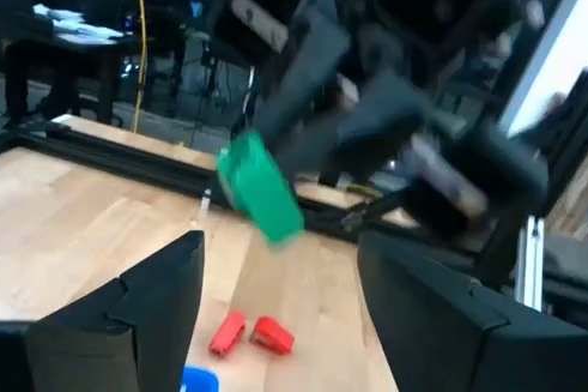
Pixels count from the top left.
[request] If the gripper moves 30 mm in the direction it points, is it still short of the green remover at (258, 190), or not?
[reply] yep
